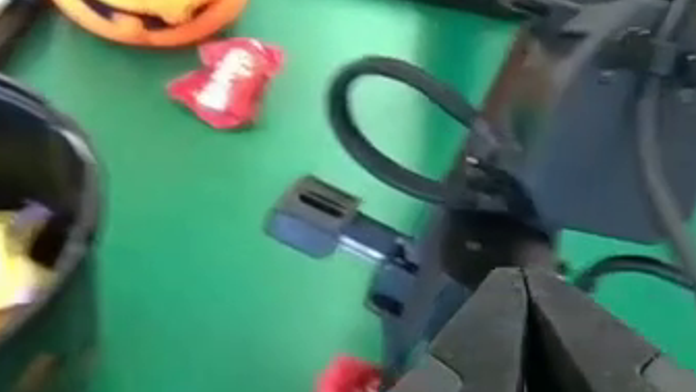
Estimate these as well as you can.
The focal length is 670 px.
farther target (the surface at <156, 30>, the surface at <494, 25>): the surface at <494, 25>
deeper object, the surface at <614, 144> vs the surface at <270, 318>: the surface at <270, 318>
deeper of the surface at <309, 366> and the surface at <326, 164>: the surface at <326, 164>
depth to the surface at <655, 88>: 19.8 cm
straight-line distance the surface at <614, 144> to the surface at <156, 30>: 42.1 cm
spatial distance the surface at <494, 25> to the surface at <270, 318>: 40.7 cm
